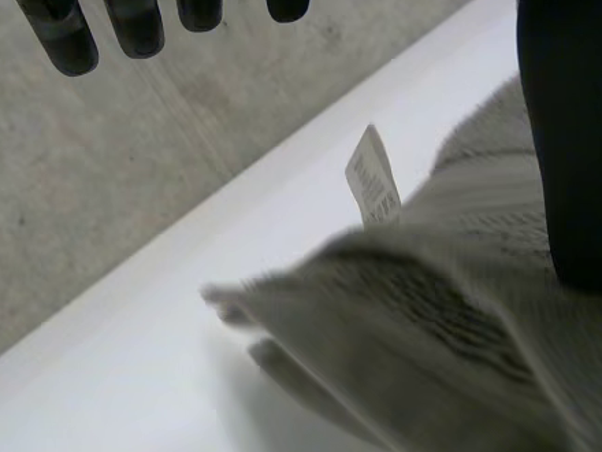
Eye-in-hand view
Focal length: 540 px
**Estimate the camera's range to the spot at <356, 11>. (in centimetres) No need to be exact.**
68 centimetres

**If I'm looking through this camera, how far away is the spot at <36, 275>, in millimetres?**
579 millimetres

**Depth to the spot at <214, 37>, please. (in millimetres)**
618 millimetres

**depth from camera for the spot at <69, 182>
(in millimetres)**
579 millimetres

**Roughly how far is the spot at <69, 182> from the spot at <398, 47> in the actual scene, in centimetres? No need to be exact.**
45 centimetres

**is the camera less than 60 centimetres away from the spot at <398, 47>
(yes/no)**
No

